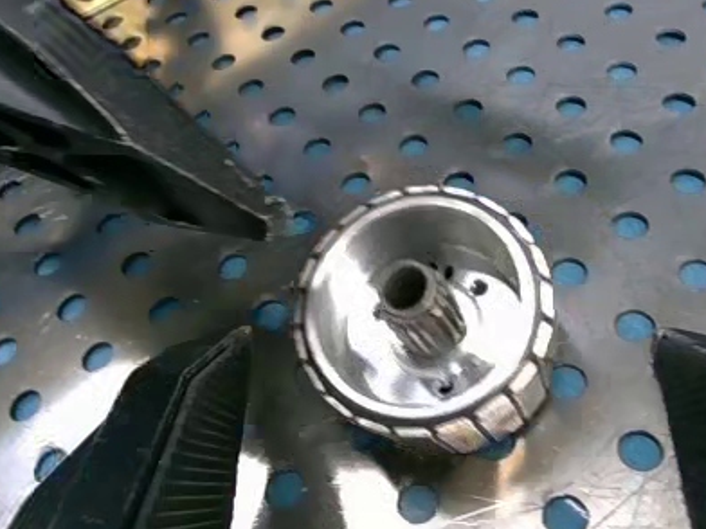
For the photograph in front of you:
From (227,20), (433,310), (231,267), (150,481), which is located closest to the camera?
(150,481)

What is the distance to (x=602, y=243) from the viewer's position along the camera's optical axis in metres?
0.125

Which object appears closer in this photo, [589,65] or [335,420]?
[335,420]

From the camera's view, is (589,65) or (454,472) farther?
(589,65)

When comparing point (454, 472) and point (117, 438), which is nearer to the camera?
point (117, 438)

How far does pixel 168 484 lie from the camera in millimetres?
69

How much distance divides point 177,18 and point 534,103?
0.100 metres

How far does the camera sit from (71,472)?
6.8 centimetres

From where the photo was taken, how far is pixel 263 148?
0.510 ft

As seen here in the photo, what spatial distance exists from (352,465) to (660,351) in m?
0.050

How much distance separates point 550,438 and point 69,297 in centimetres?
9.5

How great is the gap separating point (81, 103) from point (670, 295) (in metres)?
0.094

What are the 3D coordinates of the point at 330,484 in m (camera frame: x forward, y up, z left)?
(0.108, -0.034, 0.003)

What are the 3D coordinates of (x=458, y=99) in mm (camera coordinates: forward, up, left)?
(153, 36, -23)

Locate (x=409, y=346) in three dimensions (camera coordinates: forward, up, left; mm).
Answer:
(109, -13, -9)

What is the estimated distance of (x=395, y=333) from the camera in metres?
0.109

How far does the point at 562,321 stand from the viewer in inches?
4.61

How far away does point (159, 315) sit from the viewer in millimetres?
134

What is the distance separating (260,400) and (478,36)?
3.90 inches

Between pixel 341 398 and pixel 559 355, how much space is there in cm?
3.7

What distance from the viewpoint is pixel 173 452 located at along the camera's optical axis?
0.071m

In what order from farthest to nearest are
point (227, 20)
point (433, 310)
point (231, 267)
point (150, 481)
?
point (227, 20)
point (231, 267)
point (433, 310)
point (150, 481)

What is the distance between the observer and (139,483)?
66 millimetres
